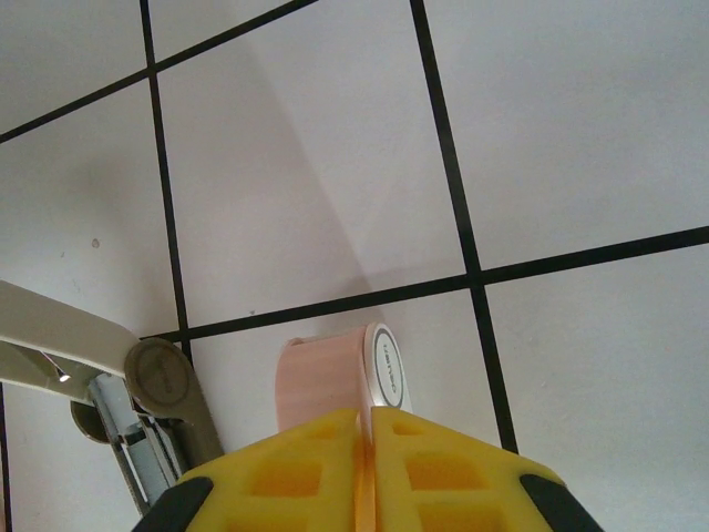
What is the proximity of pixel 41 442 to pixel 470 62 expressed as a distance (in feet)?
0.687

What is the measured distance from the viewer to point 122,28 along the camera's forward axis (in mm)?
168

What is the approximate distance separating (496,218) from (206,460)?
11.4 centimetres

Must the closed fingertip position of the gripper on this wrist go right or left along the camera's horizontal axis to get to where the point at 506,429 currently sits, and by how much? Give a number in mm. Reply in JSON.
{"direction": "right", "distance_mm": 38}

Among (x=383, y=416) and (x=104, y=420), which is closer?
(x=383, y=416)

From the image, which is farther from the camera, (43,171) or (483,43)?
(43,171)

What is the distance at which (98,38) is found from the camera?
17.2 centimetres

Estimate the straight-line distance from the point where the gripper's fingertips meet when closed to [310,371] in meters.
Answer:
0.019

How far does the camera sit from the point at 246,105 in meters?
0.147

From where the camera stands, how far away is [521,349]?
0.114 m

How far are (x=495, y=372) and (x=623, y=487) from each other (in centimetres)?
3.9

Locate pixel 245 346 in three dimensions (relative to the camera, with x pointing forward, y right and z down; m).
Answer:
(0.143, -0.036, 0.025)

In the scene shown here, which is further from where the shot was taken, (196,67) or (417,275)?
(196,67)

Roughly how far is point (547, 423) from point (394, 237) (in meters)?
0.064

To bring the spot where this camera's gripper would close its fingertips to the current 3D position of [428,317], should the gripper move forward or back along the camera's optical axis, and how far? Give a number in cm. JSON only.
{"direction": "forward", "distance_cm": 3.0}

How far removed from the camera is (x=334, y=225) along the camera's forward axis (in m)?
0.134

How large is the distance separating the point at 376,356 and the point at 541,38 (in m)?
0.095

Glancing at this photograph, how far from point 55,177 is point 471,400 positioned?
0.591 ft

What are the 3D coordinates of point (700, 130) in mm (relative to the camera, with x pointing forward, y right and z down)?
(103, 82, -33)

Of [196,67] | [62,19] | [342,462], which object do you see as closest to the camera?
[342,462]

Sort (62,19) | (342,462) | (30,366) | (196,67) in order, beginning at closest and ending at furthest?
(342,462), (30,366), (196,67), (62,19)

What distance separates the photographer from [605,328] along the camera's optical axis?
0.354 feet

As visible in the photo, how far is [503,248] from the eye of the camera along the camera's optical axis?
4.61 inches

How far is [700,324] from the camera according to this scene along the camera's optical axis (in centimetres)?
10.1

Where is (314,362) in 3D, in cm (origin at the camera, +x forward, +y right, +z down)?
(10.2, -0.9, 2.2)

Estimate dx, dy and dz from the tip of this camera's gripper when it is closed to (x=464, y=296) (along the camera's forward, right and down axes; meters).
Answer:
(0.027, 0.028, -0.027)

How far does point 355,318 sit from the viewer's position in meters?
0.130
